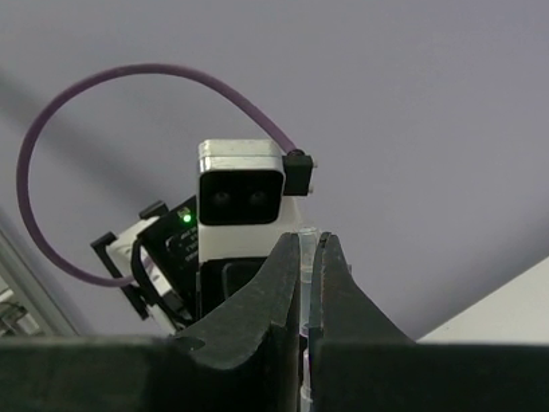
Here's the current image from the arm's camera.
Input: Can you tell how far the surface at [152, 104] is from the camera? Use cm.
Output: 75.2
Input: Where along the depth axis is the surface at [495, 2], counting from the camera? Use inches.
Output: 29.8
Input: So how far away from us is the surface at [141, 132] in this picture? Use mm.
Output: 758
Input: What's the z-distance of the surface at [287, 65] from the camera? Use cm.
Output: 75.4
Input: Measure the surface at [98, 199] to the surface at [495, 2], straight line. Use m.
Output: 0.655
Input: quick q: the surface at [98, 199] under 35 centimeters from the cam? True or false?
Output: false
